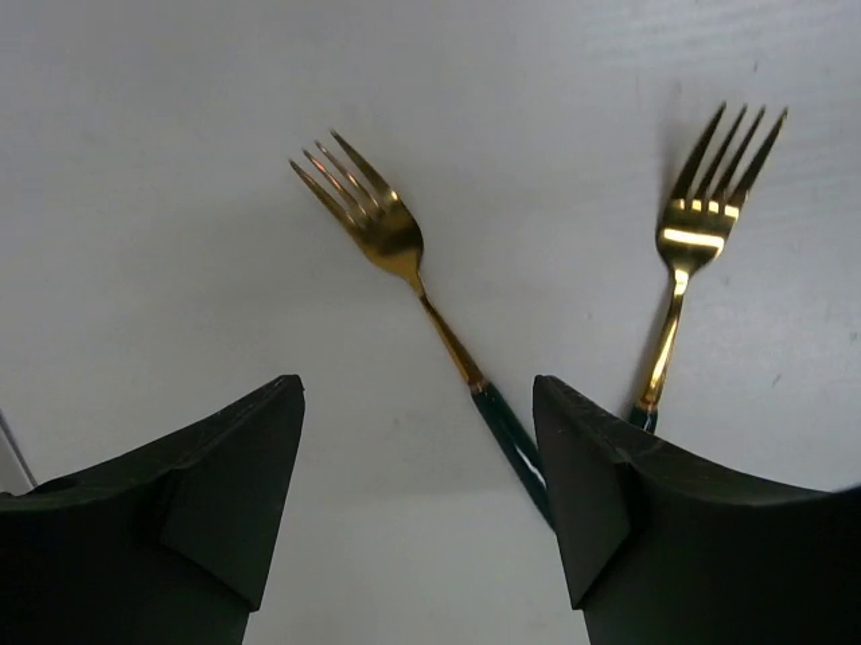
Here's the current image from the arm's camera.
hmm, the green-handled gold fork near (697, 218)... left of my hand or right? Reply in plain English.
With the gripper as reference, the green-handled gold fork near (697, 218) sits to the right.
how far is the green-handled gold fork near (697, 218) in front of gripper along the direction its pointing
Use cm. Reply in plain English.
The remaining forward travel before the fingers are even with the green-handled gold fork near (697, 218) is 6.0 cm.
